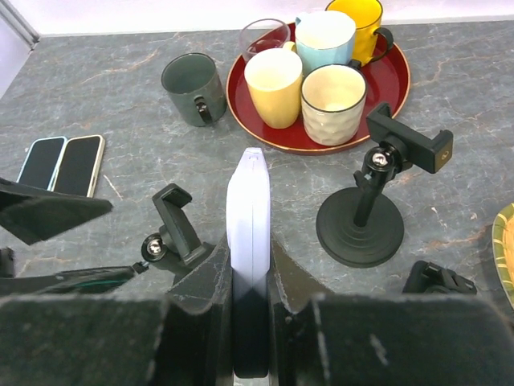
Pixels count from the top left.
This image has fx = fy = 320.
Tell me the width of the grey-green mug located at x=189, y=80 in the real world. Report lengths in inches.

3.2

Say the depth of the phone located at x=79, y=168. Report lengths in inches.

21.4

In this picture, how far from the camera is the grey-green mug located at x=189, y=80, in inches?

21.0

